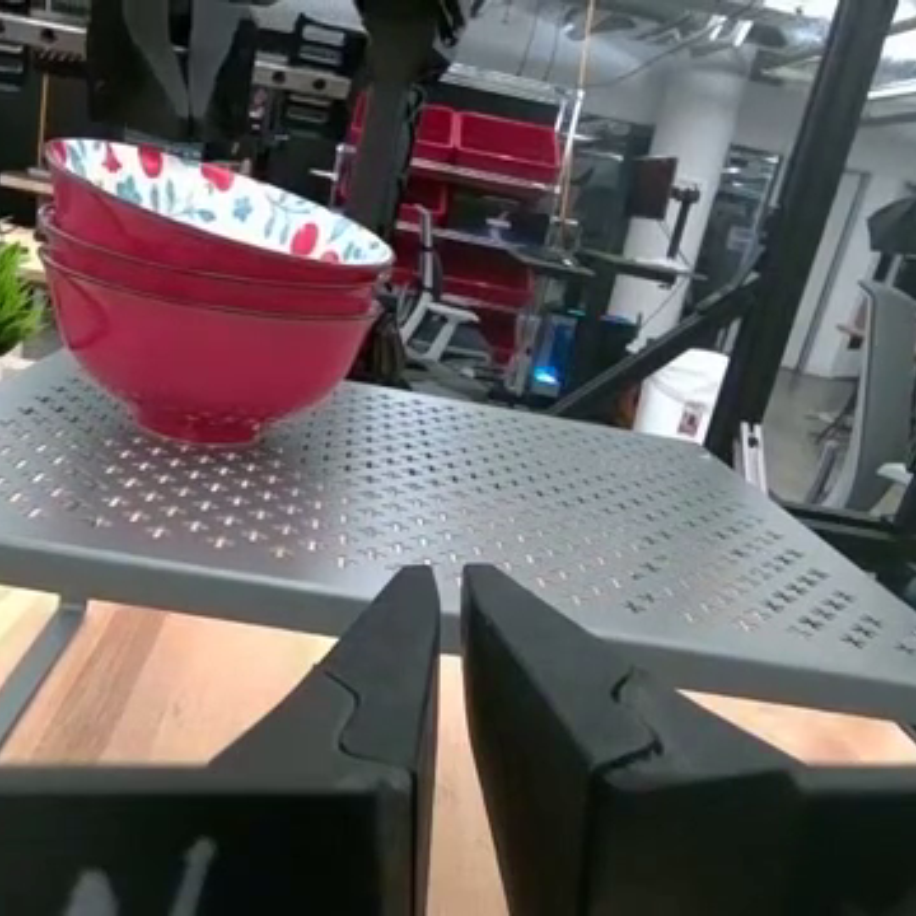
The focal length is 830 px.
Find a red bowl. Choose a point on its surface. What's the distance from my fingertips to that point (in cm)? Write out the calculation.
Where the fingertips would meet: pixel (455, 610), depth ≈ 11.0 cm
Red bowl: pixel (215, 370), depth ≈ 25.0 cm
Forward = object depth − fingertip depth = 25.0 − 11.0 = 14.0 cm
Right of the fingertips ≈ -6.0 cm
Down from the fingertips ≈ -4.8 cm
Distance = √(forward² + right² + down²) = √(14.0² + (-6.0)² + (-4.8)²) = 16.0 cm
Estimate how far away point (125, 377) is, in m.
0.256
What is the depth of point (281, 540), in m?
0.222
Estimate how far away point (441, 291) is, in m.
3.662
